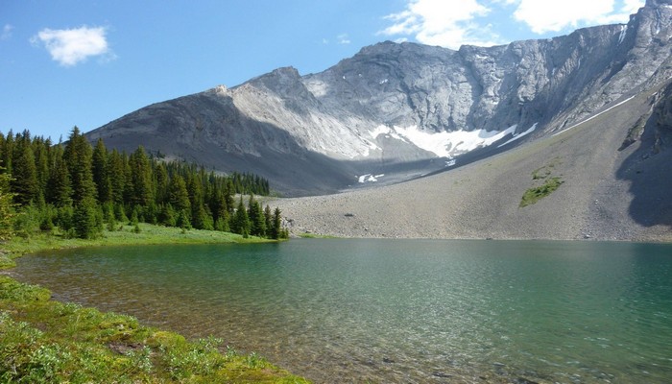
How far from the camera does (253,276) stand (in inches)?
1409

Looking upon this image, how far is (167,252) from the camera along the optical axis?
180 ft

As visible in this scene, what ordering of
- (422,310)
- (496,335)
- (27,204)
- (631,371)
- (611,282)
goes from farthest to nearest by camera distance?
(27,204) > (611,282) > (422,310) > (496,335) > (631,371)

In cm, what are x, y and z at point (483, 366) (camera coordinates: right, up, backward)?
(537, -635, -1498)

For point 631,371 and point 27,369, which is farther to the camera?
point 631,371

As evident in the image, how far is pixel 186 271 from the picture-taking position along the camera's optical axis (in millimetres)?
37375

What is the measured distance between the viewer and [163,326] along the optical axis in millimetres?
18750

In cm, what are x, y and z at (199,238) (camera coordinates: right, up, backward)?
(-2533, -862, -7612)

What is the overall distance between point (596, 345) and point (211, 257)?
42.1 m

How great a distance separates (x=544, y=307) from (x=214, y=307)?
1946 cm

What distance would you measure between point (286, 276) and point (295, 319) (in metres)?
15.1

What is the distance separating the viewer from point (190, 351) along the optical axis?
12992 millimetres

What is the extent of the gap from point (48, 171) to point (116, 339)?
268 ft

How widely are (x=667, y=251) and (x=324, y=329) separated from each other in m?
67.8

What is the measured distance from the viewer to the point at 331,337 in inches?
712

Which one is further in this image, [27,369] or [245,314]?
[245,314]

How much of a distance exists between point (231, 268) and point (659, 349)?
33.7m

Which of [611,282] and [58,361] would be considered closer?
[58,361]

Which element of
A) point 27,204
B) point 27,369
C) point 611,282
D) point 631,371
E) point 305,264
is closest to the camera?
point 27,369

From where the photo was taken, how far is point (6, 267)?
3366 centimetres

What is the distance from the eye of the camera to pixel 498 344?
17.6 m

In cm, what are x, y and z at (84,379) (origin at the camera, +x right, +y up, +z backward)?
(-491, -366, -802)

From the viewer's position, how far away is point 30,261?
1503 inches
